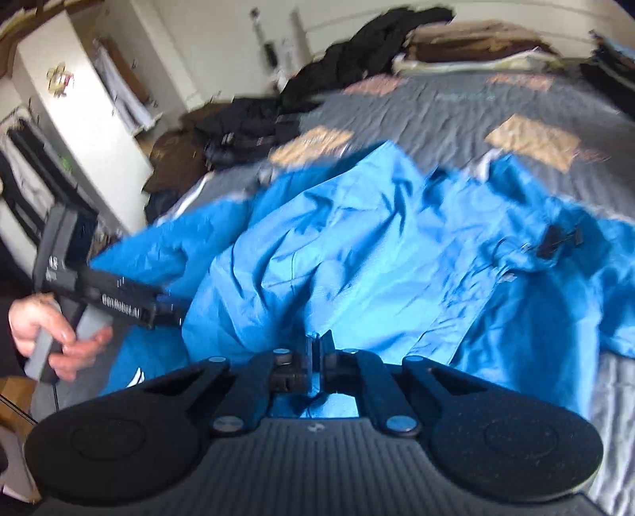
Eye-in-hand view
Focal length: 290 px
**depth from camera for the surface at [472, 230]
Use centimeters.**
I'd estimate 27.8 cm.

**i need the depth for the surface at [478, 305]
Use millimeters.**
Maybe 252 mm.

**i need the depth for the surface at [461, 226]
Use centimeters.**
The depth is 28.3 cm.

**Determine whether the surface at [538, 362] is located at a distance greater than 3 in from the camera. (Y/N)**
Y

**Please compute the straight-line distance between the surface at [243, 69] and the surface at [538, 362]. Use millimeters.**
The distance is about 2274 mm.

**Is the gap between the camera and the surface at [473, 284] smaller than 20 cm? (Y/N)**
N

